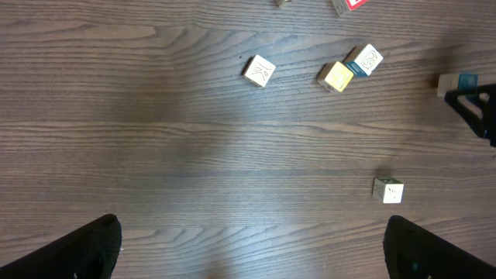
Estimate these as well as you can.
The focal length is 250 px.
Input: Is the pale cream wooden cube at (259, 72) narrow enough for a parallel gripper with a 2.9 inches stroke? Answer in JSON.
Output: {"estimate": true}
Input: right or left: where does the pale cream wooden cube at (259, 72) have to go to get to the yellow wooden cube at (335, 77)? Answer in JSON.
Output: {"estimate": "right"}
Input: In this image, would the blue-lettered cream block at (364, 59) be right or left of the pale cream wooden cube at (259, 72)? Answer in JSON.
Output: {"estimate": "right"}
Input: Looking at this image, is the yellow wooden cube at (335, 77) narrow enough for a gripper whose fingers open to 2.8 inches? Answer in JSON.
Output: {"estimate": true}
